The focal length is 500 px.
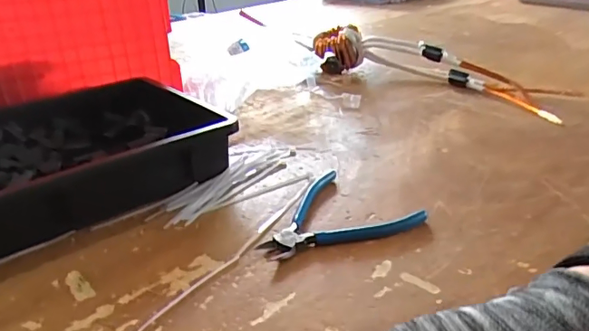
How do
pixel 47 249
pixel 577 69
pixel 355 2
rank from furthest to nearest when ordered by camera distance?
1. pixel 355 2
2. pixel 577 69
3. pixel 47 249

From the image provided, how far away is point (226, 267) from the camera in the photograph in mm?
407

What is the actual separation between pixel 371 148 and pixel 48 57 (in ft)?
1.384

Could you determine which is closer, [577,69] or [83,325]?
[83,325]

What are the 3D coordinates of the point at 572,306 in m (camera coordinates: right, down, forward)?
(0.119, 0.060, 0.215)

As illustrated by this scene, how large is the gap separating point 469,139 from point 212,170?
312mm

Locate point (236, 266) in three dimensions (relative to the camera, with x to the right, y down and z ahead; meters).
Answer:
(-0.048, 0.082, 0.409)

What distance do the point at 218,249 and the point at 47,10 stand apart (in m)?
0.401

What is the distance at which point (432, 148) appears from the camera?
0.588 metres

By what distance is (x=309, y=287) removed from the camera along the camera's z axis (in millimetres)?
383

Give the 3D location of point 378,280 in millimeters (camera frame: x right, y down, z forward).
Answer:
(64, 89, 386)

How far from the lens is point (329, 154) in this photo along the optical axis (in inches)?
23.12

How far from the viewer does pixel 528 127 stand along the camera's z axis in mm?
624

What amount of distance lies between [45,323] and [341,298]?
0.699ft

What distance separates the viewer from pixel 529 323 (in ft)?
0.692

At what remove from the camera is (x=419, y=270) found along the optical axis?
1.291ft

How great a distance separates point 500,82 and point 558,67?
176mm

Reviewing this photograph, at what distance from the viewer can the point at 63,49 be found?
641 millimetres

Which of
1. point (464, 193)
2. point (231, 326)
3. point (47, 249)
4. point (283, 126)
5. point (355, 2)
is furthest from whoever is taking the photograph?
point (355, 2)

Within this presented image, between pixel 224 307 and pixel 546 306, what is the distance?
0.224 metres

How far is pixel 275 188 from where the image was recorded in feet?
1.703

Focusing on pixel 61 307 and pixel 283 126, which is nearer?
pixel 61 307

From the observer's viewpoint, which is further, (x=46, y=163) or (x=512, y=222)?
(x=46, y=163)
